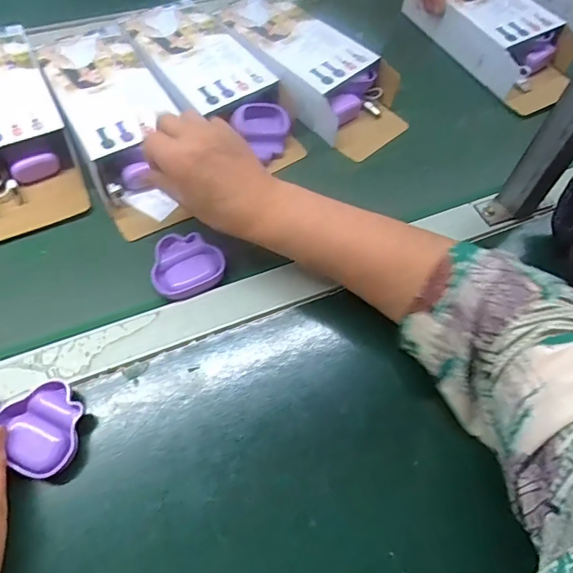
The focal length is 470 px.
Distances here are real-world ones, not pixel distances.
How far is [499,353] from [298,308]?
165 mm

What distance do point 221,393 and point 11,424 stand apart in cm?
15.1

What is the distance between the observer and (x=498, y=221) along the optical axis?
45.7 centimetres

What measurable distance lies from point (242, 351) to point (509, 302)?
20.7cm

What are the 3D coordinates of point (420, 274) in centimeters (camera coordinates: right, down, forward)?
(9.9, -0.9, 34.5)

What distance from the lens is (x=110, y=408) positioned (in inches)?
14.49

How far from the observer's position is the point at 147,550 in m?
0.328

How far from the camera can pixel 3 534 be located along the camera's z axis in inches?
11.98

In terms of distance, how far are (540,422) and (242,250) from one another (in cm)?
26.3

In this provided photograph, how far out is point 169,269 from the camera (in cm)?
41.8

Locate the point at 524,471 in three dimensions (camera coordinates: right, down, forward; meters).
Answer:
(0.141, 0.109, 0.282)

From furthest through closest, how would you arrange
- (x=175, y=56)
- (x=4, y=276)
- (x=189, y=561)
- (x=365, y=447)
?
(x=175, y=56) → (x=4, y=276) → (x=365, y=447) → (x=189, y=561)

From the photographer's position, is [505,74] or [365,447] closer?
[365,447]

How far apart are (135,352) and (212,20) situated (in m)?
0.378

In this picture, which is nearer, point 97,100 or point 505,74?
point 97,100

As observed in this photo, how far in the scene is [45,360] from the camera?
380mm

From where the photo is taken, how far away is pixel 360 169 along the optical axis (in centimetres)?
50.5

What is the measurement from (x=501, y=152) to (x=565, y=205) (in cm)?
11.0

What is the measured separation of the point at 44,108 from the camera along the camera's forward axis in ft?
1.460

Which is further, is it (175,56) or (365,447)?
(175,56)

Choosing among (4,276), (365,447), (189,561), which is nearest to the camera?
(189,561)

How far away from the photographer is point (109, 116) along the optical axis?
44.5 cm

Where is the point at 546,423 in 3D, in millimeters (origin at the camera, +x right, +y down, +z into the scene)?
(143, 75, 261)
